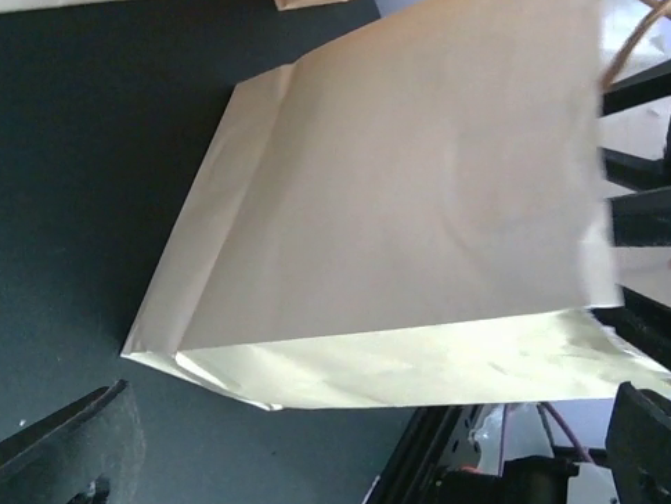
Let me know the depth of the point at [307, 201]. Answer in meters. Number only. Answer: 0.256
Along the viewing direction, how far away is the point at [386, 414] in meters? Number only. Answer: 0.501
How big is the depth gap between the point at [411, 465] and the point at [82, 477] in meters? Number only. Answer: 0.431
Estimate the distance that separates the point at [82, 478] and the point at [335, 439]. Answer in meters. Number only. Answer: 0.380
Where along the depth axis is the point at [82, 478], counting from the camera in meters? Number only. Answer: 0.082
